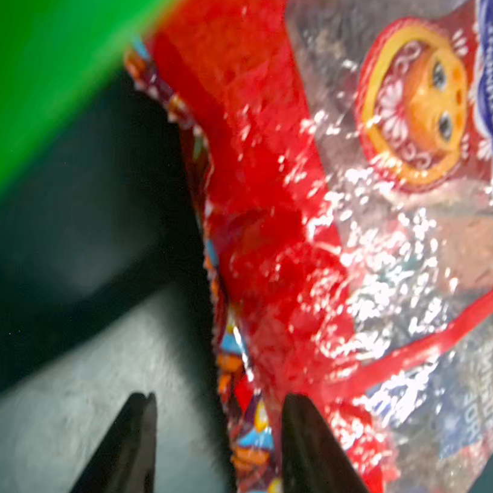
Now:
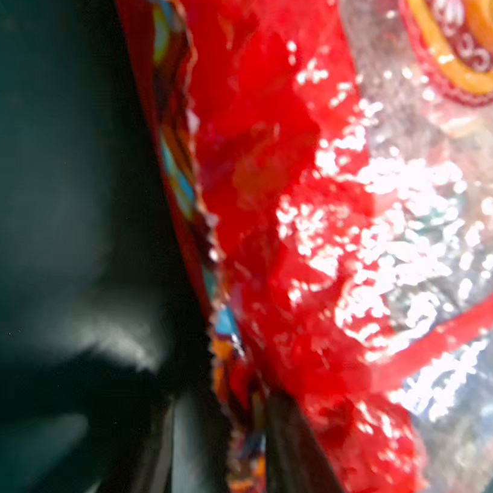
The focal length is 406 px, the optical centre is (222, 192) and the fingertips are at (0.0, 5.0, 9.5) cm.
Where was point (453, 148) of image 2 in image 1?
[398, 217]
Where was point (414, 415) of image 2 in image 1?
[375, 417]
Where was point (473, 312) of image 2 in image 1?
[423, 342]
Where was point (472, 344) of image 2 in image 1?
[424, 367]
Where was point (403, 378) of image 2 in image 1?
[366, 389]
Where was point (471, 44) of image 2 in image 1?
[414, 151]
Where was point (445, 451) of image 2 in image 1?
[412, 455]
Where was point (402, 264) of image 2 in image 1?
[364, 304]
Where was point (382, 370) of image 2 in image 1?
[349, 382]
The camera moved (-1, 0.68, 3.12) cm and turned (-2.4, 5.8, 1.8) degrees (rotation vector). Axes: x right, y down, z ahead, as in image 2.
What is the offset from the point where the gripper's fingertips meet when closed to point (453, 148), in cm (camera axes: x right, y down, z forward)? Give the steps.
In image 1: (398, 217)
Lens distortion: small
Without the rotation = (398, 217) rotated by (2.4, -5.8, -1.8) degrees = (351, 195)
Disparity in x = 351 − 453 = -102 px
Pixels from centre = 351 − 222 = 129 px
Depth = (focal length × move right − pixels from centre × move ahead) / disparity = (406 × (-1) − 129 × 3.12) / (-102) = (-406 − 402.48) / (-102) = -808.48 / (-102) = 7.9 cm
Right of the camera = (x − centre x) × depth / focal length = (453 − 222) × 7.9 / 406 = 4.5 cm
Down from the camera = (y − centre y) × depth / focal length = (148 − 192) × 7.9 / 406 = -0.9 cm
Offset = (right, down, depth) − fingertips = (4.5, -0.9, 7.9) − (0.0, 5.0, 9.5) = (4.5, -5.9, -1.6) cm
Would closing now pinch that exact spot? no
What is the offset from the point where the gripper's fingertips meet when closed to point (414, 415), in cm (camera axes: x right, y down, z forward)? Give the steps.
In image 1: (375, 417)
Lens distortion: small
Without the rotation = (375, 417) rotated by (2.4, -5.8, -1.8) degrees = (333, 384)
Disparity in x = 333 − 414 = -81 px
Pixels from centre = 333 − 222 = 111 px
Depth = (focal length × move right − pixels from centre × move ahead) / disparity = (406 × (-1) − 111 × 3.12) / (-81) = (-406 − 346.32) / (-81) = -752.32 / (-81) = 9.3 cm
Right of the camera ≈ 4.4 cm
Down from the camera ≈ 4.8 cm
Offset = (right, down, depth) − fingertips = (4.4, 4.8, 9.3) − (0.0, 5.0, 9.5) = (4.4, -0.2, -0.2) cm
Would closing now pinch that exact spot? maybe
